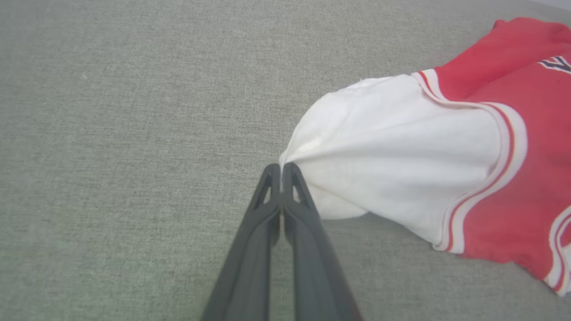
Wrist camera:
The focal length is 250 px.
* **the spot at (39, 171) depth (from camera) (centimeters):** 15.0
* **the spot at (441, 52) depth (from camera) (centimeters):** 22.5
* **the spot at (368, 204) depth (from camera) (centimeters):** 12.8
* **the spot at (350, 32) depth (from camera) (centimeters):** 22.8
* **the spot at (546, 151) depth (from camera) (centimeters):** 12.7
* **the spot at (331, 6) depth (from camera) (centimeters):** 24.8
